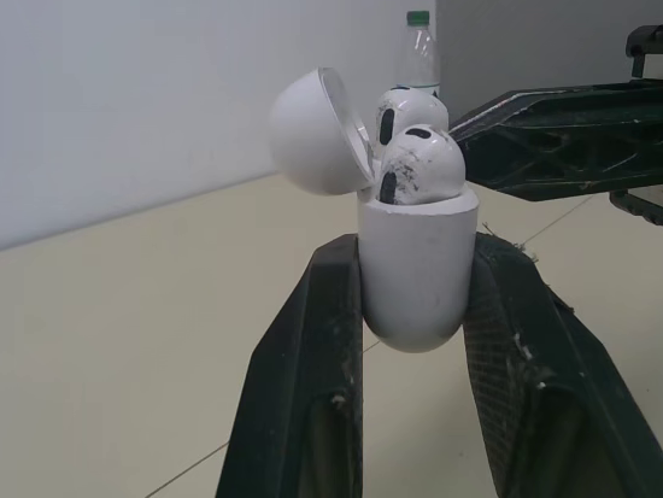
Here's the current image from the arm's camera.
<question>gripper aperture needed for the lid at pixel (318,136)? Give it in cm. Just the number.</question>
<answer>1.6</answer>
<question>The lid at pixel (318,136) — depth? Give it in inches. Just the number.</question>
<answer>2.9</answer>
